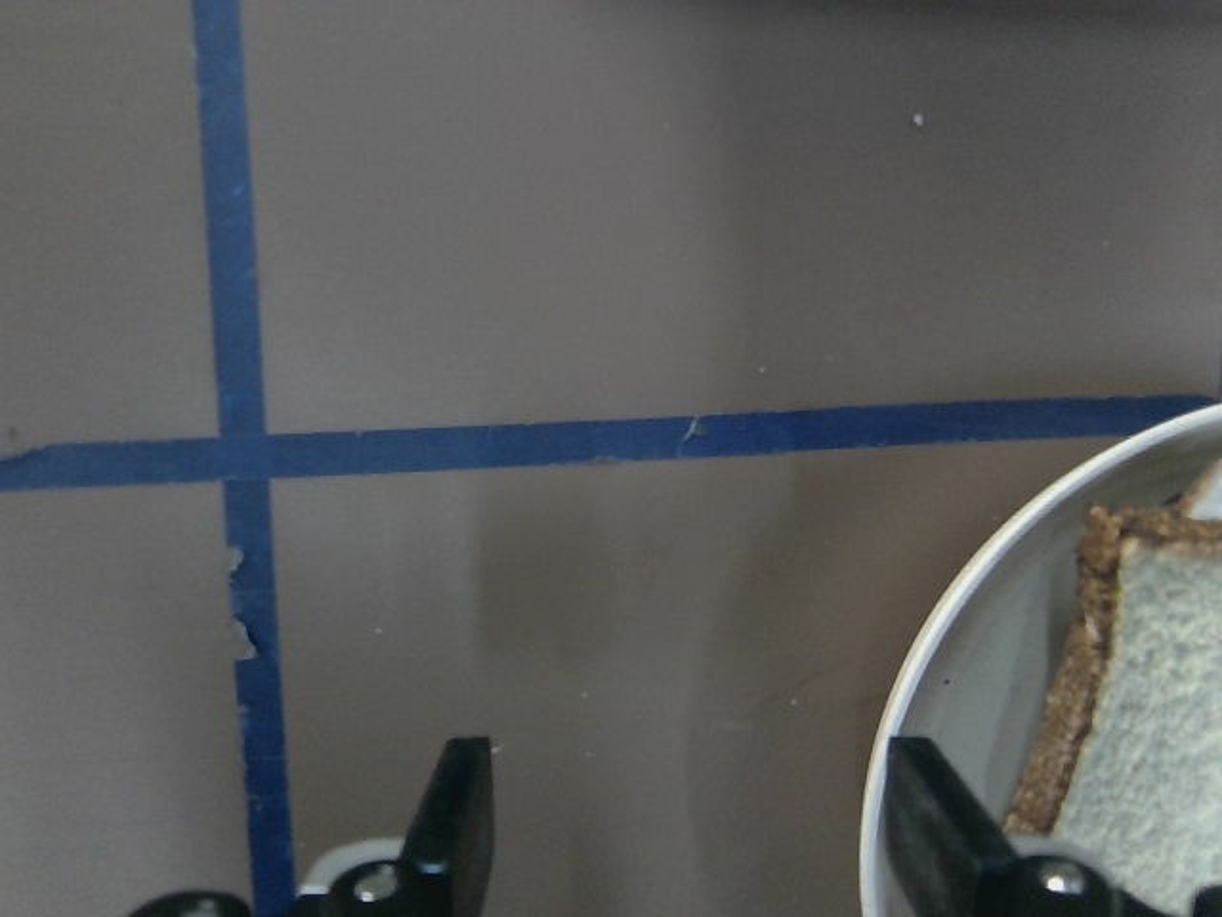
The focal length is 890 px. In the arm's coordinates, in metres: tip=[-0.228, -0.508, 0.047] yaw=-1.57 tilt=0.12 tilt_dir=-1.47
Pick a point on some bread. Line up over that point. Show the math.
Bread: pixel (1146, 726)
Spot straight below the gripper: (642, 679)
Offset right in the image ~ 0.102 m
Offset up in the image ~ -0.003 m
Image right, in the arm's axes = (cos(yaw), sin(yaw)) = (cos(-1.57), sin(-1.57)) = (0.001, -1.000)
Image up, in the arm's axes = (-sin(yaw), cos(yaw)) = (1.000, 0.001)
Move = offset right * image right + offset up * image up = 0.102 * (0.001, -1.000) + (-0.003) * (1.000, 0.001) = (-0.003, -0.102) m
Target = tip + move = (-0.228, -0.508) + (-0.003, -0.102) = (-0.231, -0.610) m
Distance to move = sqrt((-0.003)**2 + (-0.102)**2) = 0.102 m
Lined up already (within 0.02 m)? 0.102 >= 0.02, so no
